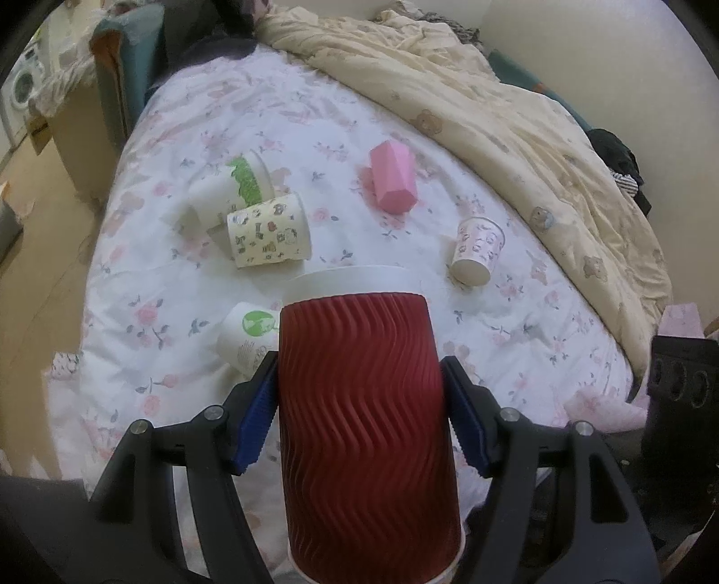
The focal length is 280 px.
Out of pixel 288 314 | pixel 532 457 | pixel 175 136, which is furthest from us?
pixel 175 136

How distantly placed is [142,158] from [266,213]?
243 mm

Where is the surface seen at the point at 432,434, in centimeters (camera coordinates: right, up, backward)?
(2.4, -4.9, -8.1)

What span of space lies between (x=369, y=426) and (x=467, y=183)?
47.1 cm

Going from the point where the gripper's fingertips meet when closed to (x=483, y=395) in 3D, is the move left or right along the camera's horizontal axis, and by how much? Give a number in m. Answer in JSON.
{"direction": "right", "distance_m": 0.042}

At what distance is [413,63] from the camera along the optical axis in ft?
1.882

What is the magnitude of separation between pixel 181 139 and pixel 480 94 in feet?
2.755

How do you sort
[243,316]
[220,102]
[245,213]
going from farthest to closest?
1. [220,102]
2. [245,213]
3. [243,316]

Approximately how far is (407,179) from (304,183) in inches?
5.33

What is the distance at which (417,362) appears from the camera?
9.0 centimetres

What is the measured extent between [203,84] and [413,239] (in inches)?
19.66

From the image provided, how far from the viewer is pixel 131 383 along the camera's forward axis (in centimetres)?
16.6

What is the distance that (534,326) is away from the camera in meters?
0.349

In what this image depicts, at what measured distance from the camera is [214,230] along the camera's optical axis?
265mm

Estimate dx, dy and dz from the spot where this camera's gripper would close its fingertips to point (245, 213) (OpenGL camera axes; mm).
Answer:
(-104, 102, -97)

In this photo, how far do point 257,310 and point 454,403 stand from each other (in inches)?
6.19

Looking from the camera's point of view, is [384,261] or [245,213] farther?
[384,261]

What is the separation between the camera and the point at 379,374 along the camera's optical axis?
83 mm

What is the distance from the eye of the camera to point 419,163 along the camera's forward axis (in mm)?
450

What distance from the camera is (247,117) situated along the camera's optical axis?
1.199 feet

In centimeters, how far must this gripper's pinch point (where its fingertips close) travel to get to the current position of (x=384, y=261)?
20.7

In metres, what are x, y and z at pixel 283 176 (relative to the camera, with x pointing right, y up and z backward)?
(-0.103, 0.147, -0.335)

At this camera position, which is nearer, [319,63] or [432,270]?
[432,270]

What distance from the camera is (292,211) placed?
0.764 feet

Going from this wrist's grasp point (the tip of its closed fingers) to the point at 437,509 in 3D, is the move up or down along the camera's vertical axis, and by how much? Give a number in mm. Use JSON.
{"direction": "down", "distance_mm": 38}

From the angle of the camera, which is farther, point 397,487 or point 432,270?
point 432,270

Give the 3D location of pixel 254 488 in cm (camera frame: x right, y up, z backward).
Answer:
(-8.6, -16.1, -16.6)
